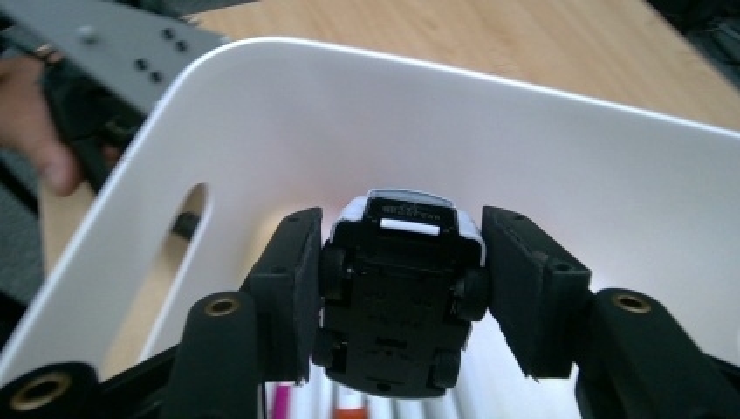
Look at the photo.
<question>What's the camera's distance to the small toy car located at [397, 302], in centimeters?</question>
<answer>about 9.6cm</answer>
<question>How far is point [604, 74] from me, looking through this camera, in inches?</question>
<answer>about 14.3in</answer>
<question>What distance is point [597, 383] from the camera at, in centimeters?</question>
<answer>about 6.5cm</answer>
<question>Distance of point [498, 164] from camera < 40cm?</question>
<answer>yes</answer>
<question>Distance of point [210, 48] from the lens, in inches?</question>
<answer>about 7.3in</answer>
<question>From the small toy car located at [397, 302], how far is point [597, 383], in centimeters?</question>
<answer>about 4.6cm</answer>
